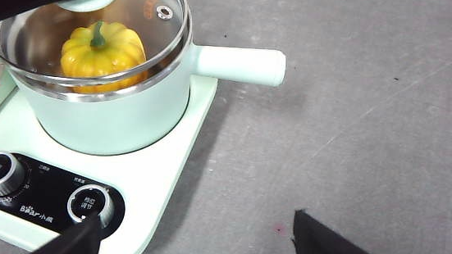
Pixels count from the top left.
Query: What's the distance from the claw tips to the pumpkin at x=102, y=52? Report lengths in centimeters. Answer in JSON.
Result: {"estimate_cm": 25}
